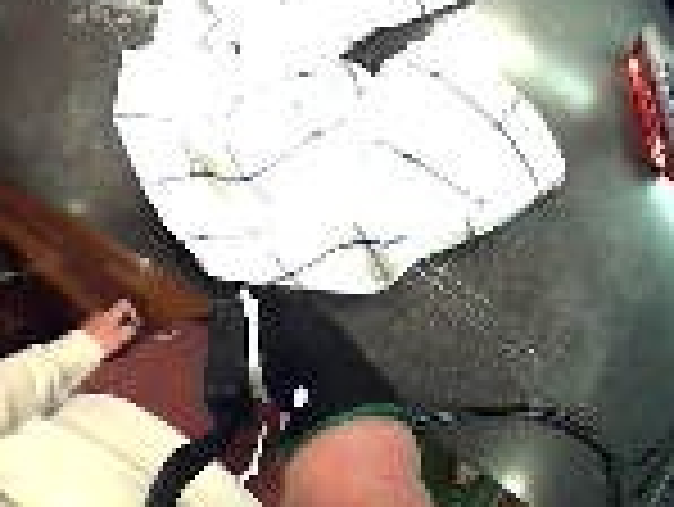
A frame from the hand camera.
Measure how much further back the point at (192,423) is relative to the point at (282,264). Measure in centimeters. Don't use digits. Nine centimetres.
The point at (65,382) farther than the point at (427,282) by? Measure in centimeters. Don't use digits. Eight centimetres.
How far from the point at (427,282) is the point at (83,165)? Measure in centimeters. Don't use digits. Thirty-six centimetres.
